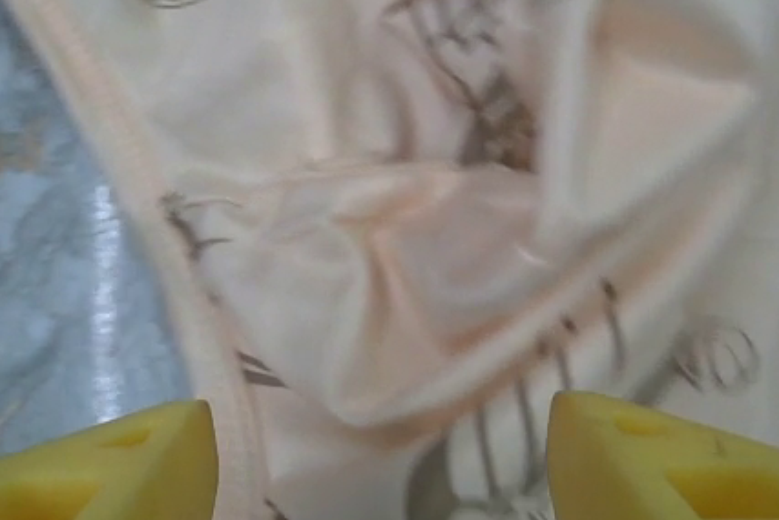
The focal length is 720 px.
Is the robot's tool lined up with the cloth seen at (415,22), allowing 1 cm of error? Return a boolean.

False

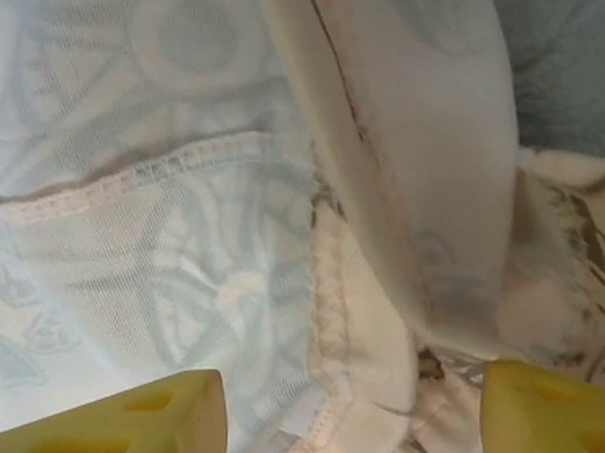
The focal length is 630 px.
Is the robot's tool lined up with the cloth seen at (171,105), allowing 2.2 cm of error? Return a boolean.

False

